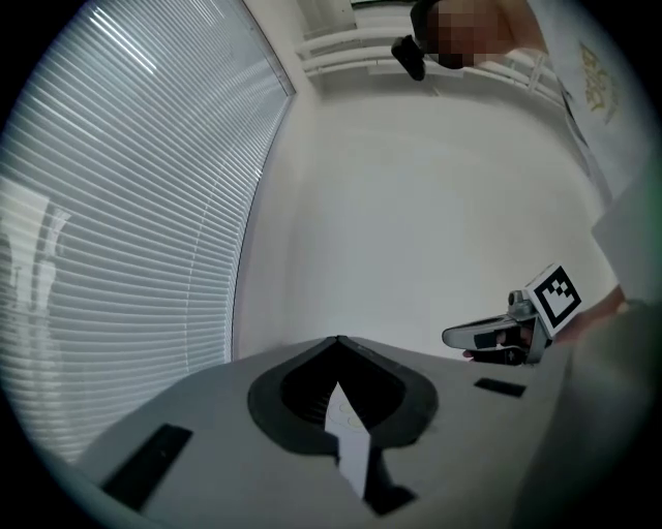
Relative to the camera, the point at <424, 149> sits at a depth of seven hundred four millimetres.
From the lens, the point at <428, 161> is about six hundred eighty-four millimetres away.
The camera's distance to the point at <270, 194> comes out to six hundred thirty-nine millimetres.
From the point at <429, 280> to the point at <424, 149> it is seven hundred fifty-four millimetres.
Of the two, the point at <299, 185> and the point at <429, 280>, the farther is the point at <299, 185>.
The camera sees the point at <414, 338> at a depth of five hundred fifty-one millimetres.
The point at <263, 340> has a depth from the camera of five hundred seventy-nine millimetres.
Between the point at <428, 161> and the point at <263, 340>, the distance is one thousand two hundred two millimetres.
